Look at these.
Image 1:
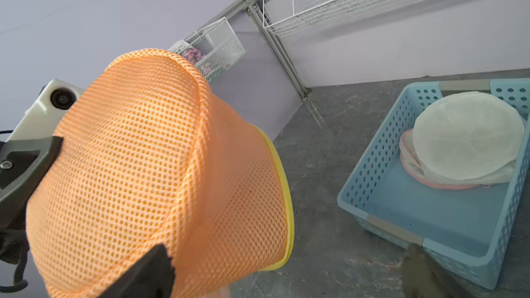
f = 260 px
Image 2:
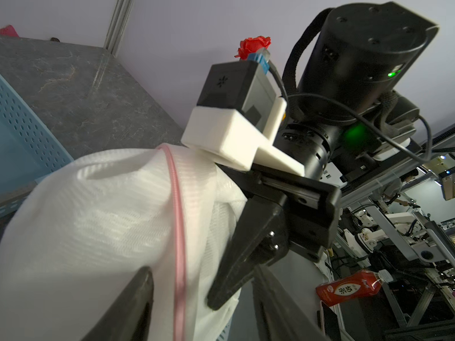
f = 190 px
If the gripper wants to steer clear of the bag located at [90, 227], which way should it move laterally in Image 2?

Right

